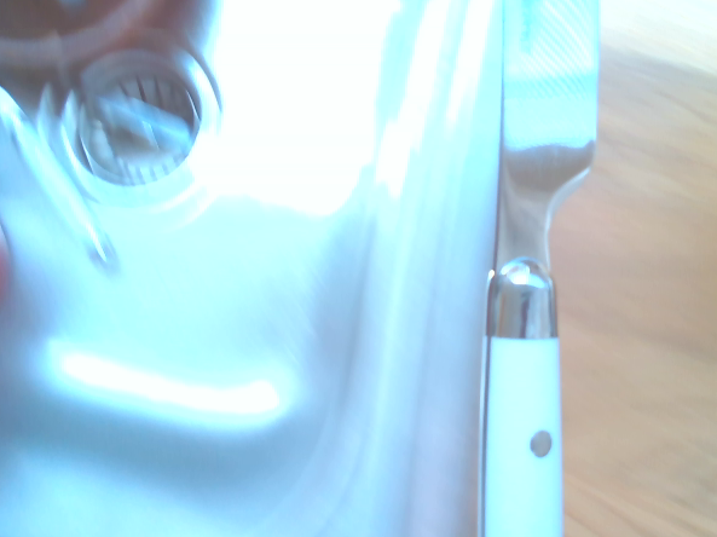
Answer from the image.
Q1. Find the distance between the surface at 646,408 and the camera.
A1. The surface at 646,408 is at a depth of 243 mm.

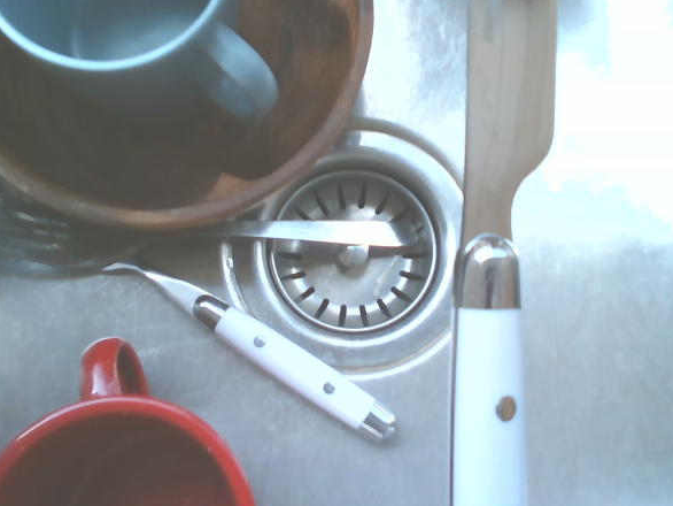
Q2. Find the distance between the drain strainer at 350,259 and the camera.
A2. The drain strainer at 350,259 is at a depth of 327 mm.

